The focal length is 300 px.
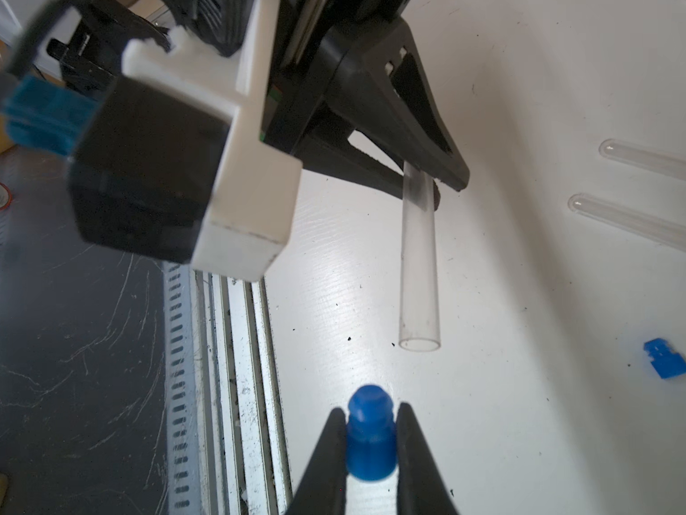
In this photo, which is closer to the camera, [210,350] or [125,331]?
[210,350]

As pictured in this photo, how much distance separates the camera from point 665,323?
0.185 meters

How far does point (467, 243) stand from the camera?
0.244 m

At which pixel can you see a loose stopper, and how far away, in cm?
(666,358), 17.5 cm

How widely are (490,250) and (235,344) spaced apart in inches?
9.99

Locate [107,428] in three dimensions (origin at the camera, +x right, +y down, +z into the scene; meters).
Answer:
(-0.256, 0.174, 0.351)

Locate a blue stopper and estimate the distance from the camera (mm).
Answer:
[371, 437], 83 mm

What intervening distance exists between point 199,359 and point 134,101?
0.973ft

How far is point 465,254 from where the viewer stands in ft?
0.796

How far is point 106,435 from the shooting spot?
0.349 meters

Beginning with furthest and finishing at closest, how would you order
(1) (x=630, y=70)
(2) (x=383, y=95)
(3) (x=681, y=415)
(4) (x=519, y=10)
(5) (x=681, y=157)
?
(4) (x=519, y=10) > (1) (x=630, y=70) > (5) (x=681, y=157) > (3) (x=681, y=415) > (2) (x=383, y=95)

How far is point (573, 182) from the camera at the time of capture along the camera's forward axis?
22.3 centimetres

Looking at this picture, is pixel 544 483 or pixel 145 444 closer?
pixel 544 483

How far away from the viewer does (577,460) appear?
189 millimetres

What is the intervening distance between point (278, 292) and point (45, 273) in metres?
0.391

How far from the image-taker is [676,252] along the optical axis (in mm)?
189

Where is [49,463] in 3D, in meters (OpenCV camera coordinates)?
(-0.333, 0.219, 0.372)

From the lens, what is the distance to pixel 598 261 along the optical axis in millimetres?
206
